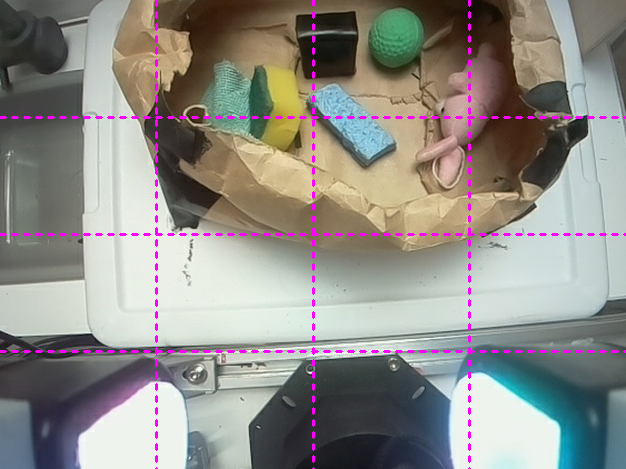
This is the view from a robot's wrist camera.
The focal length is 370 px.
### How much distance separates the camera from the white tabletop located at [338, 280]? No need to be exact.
29 cm

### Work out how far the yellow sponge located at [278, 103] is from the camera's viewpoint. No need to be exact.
25 cm

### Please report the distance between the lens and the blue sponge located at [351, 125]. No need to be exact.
28 cm

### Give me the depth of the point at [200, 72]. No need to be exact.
29 cm

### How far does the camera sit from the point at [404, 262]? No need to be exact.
29 cm

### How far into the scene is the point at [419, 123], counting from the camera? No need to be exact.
30 cm

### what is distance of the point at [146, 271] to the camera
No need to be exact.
30 cm

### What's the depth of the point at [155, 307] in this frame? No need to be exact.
29 cm

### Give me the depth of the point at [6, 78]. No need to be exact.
33 cm

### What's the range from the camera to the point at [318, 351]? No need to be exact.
29 cm

